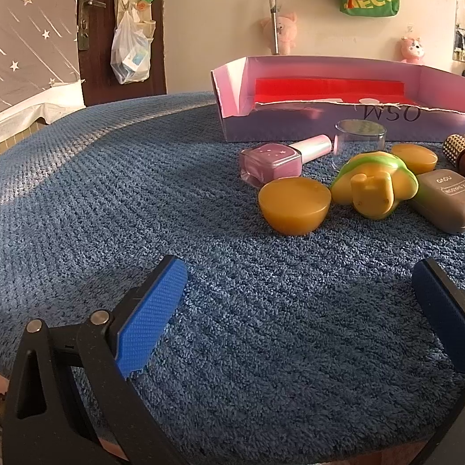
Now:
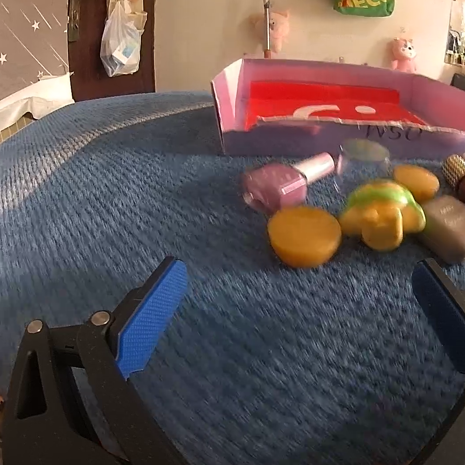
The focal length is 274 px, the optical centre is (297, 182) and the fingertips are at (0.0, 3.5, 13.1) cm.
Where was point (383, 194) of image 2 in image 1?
[373, 160]
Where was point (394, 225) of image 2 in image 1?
[384, 188]
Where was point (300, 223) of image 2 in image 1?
[291, 190]
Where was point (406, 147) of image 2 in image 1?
[405, 128]
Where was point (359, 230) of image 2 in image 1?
[351, 197]
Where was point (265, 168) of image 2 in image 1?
[262, 147]
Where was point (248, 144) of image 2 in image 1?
[248, 129]
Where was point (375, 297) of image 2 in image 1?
[366, 262]
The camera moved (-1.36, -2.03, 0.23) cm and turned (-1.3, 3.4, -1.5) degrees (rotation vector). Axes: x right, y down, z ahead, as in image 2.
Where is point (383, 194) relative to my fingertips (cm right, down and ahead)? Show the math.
In image 1: (373, 160)
Lens distortion: small
Corrected for the turn = (373, 160) rotated by (1.3, -3.4, 1.5) degrees = (357, 156)
Parallax in y = 156 - 194 = -38 px
Pixels from centre = 156 - 182 = -26 px
Depth = (focal length × move down - pixels from centre × move ahead) / parallax = (274 × (-2.03) - (-26) × 0.23) / (-38) = (-556.22 - (-5.98)) / (-38) = -550.24 / (-38) = 14.5 cm
Right of the camera ≈ 4.7 cm
Down from the camera ≈ 0.7 cm
From the fingertips = (right, down, depth) - fingertips = (4.7, 0.7, 14.5) - (0.0, 3.5, 13.1) = (4.7, -2.8, 1.4) cm
Would closing now pinch that exact spot? no
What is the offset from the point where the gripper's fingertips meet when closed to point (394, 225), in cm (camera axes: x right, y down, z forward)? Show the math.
In image 1: (384, 188)
Lens distortion: small
Corrected for the turn = (384, 188) rotated by (1.3, -3.4, 1.5) degrees = (366, 184)
Parallax in y = 184 - 225 = -41 px
Pixels from centre = 184 - 182 = 2 px
Depth = (focal length × move down - pixels from centre × move ahead) / parallax = (274 × (-2.03) - 2 × 0.23) / (-41) = (-556.22 - 0.46) / (-41) = -556.68 / (-41) = 13.6 cm
Right of the camera ≈ 5.1 cm
Down from the camera ≈ 2.3 cm
From the fingertips = (right, down, depth) - fingertips = (5.1, 2.3, 13.6) - (0.0, 3.5, 13.1) = (5.1, -1.2, 0.5) cm
Would closing now pinch that exact spot? no
